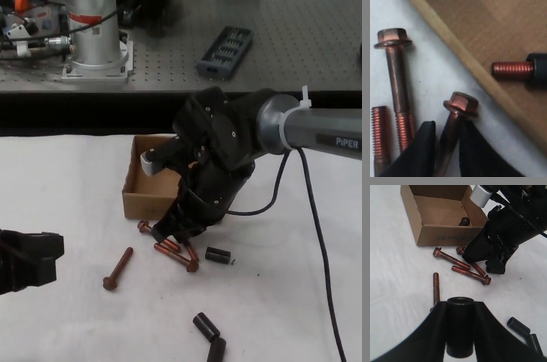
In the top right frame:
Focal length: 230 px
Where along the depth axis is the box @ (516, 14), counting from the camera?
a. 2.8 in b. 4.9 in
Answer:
b. 4.9 in
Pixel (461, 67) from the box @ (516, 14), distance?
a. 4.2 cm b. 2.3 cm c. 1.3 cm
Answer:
a. 4.2 cm
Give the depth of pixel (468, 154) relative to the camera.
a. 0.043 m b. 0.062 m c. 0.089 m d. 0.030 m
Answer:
c. 0.089 m
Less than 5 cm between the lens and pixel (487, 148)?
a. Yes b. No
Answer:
b. No
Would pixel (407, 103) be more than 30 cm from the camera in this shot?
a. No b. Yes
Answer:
a. No
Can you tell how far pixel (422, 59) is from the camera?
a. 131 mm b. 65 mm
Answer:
a. 131 mm
